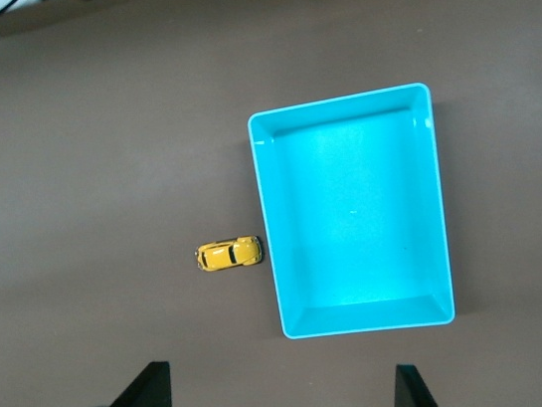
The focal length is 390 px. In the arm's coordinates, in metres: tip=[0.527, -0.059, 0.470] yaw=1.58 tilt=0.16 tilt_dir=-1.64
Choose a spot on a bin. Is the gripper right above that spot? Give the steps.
Bin: at (265, 212)
Spot straight below the gripper: (347, 240)
Error right in the picture ≈ -0.108 m
Error up in the picture ≈ 0.051 m
Picture right, in the arm's axes = (cos(yaw), sin(yaw)) = (cos(1.58), sin(1.58)) = (-0.009, 1.000)
Picture up, in the arm's axes = (-sin(yaw), cos(yaw)) = (-1.000, -0.009)
Move = error right * picture right + error up * picture up = -0.108 * (-0.009, 1.000) + 0.051 * (-1.000, -0.009) = (-0.050, -0.108) m
Target = tip + move = (0.527, -0.059) + (-0.050, -0.108) = (0.477, -0.167) m
Distance to move = sqrt((-0.050)^2 + (-0.108)^2) = 0.119 m
Lined up (within 0.02 m)? 0.119 >= 0.02, so no
